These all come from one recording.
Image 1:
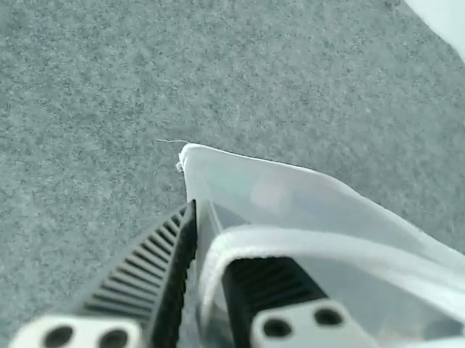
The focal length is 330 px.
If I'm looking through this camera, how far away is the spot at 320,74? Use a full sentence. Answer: Along the camera's viewing axis, the spot at 320,74 is 14.0 inches out.
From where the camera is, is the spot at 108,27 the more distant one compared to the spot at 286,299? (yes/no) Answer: yes
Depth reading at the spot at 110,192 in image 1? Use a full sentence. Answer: The spot at 110,192 in image 1 has a depth from the camera of 11.1 inches.
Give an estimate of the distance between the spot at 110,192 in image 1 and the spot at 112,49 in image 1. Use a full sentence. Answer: Measured point to point, the spot at 110,192 in image 1 and the spot at 112,49 in image 1 are 5.5 inches apart.
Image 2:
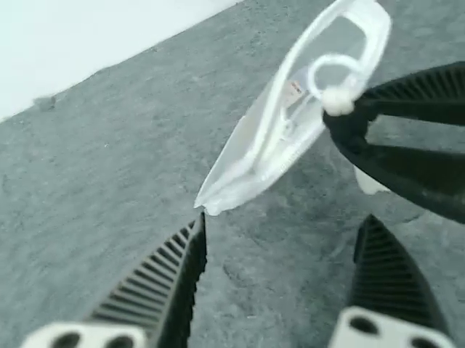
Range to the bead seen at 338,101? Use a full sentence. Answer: The camera is separated from the bead seen at 338,101 by 5.9 inches.
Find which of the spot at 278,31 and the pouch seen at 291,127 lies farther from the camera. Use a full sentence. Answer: Between the spot at 278,31 and the pouch seen at 291,127, the one lying at greater depth is the spot at 278,31.
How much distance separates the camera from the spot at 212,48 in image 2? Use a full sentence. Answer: Seen from the camera, the spot at 212,48 in image 2 lies at a depth of 18.8 inches.
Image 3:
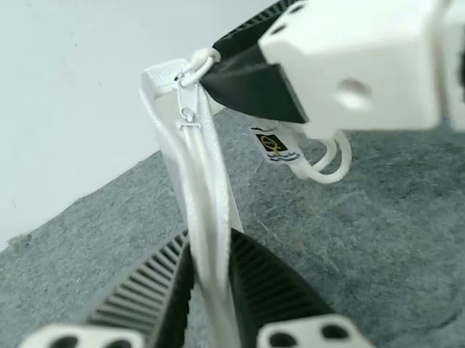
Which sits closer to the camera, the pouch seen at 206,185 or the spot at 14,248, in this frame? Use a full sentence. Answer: Comparing the pouch seen at 206,185 and the spot at 14,248, the smaller distance from the camera belongs to the pouch seen at 206,185.
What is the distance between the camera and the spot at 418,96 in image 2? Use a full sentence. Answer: The spot at 418,96 in image 2 appears at a camera distance of 5.6 inches.
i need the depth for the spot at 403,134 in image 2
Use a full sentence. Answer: From the lens, the spot at 403,134 in image 2 is about 12.6 inches away.
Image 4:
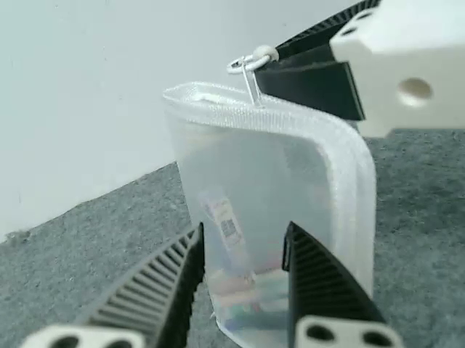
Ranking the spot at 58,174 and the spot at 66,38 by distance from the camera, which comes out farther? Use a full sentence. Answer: Of the spot at 58,174 and the spot at 66,38, the more remote from the camera is the spot at 58,174.
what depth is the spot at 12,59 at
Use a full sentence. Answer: The spot at 12,59 is at a depth of 15.9 inches.
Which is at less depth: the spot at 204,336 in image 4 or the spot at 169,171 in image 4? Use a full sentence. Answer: The nearer to the camera, of the spot at 204,336 in image 4 and the spot at 169,171 in image 4, is the spot at 204,336 in image 4.
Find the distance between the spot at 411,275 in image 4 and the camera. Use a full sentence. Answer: From the lens, the spot at 411,275 in image 4 is about 10.3 inches away.
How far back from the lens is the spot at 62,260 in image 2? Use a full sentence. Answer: The spot at 62,260 in image 2 appears at a camera distance of 15.4 inches.
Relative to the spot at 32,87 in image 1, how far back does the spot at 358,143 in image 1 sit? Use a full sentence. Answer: The depth gap between the spot at 32,87 in image 1 and the farther spot at 358,143 in image 1 is 2.1 inches.
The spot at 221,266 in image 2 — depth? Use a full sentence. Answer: The z-distance from the camera to the spot at 221,266 in image 2 is 12.3 inches.
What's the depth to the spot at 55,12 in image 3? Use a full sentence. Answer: In camera coordinates, the spot at 55,12 in image 3 has a depth of 14.9 inches.
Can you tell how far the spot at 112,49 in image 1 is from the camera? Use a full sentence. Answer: Along the camera's viewing axis, the spot at 112,49 in image 1 is 12.4 inches out.
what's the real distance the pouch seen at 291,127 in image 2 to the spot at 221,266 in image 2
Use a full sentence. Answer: In the real scene, the pouch seen at 291,127 in image 2 and the spot at 221,266 in image 2 are separated by 7.2 inches, point to point.
